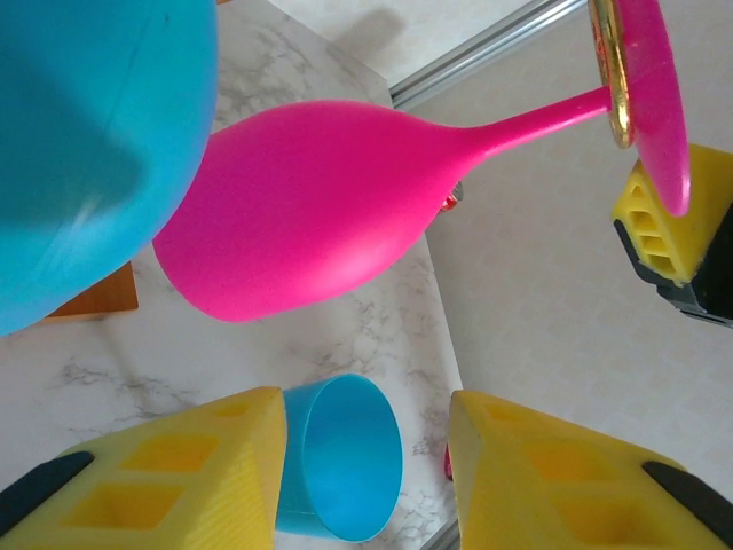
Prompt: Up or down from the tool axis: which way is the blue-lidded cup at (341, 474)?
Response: Down.

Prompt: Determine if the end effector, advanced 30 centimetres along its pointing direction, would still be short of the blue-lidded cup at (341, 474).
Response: No.

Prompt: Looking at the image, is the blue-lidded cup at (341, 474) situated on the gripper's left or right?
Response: Left.

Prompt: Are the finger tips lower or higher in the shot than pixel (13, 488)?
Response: Higher.

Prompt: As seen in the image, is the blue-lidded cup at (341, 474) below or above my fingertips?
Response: Below.

